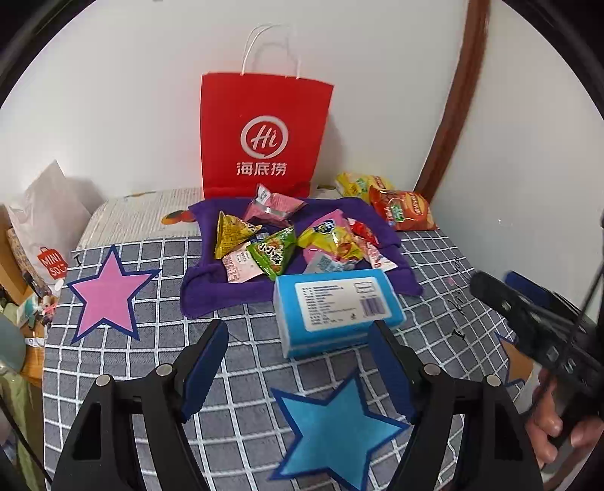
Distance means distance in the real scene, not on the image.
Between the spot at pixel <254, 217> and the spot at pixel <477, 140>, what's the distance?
692 millimetres
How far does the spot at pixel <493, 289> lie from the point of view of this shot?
111 millimetres
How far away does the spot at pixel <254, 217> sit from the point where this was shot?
409 millimetres
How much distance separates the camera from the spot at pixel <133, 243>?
333 millimetres
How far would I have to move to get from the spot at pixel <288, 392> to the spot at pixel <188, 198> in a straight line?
438 millimetres
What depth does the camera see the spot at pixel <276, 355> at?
269 millimetres
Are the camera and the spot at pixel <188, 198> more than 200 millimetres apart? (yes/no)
yes
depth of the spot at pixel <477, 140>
476 millimetres
